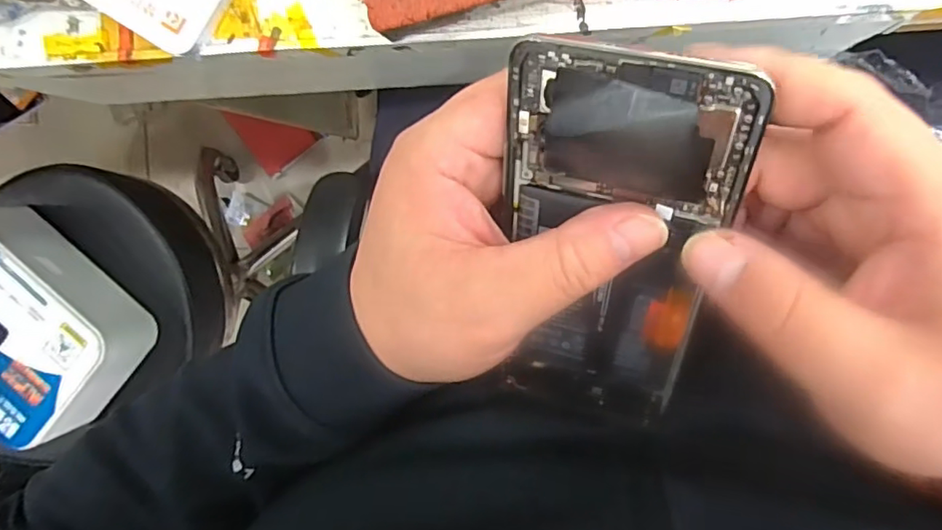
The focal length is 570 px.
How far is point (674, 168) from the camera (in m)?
0.196
